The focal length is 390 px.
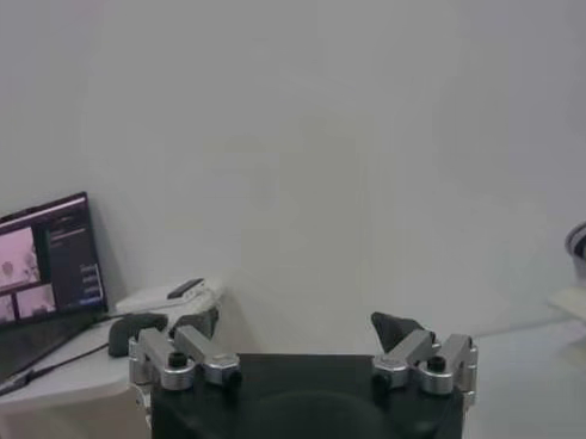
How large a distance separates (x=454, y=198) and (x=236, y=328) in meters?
0.48

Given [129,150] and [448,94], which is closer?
[448,94]

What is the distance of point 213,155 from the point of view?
0.76 meters

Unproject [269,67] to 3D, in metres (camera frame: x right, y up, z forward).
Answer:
(-0.044, 0.276, 0.713)

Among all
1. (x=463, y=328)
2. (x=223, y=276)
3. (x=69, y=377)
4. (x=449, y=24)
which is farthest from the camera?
(x=223, y=276)

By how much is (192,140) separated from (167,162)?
2.77 inches

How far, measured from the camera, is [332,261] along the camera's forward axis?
0.74m

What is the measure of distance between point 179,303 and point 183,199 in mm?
210

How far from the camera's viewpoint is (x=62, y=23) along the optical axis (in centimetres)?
77.7

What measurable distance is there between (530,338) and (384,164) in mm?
378

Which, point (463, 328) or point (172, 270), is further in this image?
point (172, 270)

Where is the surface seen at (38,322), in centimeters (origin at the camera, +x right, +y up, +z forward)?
(-54.8, -22.2, 82.1)

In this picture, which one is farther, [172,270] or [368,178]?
[172,270]

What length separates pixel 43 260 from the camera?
0.82 metres

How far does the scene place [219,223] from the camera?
2.525 feet

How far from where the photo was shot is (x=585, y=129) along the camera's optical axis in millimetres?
635

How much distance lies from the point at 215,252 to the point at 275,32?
425mm

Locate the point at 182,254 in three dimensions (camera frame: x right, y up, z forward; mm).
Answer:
(-226, -72, 793)

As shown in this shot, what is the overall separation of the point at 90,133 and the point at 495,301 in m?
0.85

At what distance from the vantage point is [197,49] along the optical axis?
2.406ft

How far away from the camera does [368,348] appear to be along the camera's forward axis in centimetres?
74.6

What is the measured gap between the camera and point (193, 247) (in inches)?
30.98

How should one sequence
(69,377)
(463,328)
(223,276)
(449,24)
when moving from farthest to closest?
(223,276) → (463,328) → (449,24) → (69,377)
